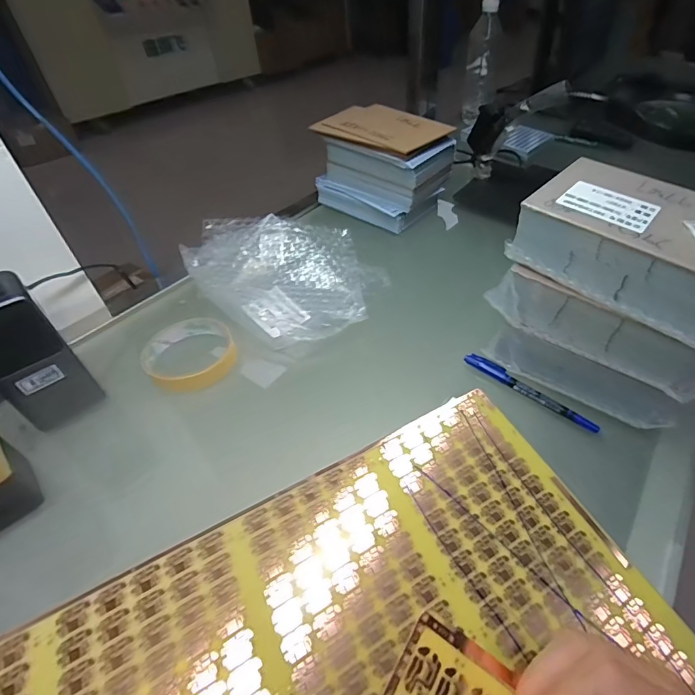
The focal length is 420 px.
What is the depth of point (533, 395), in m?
0.409
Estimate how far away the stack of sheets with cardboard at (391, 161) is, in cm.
64.1
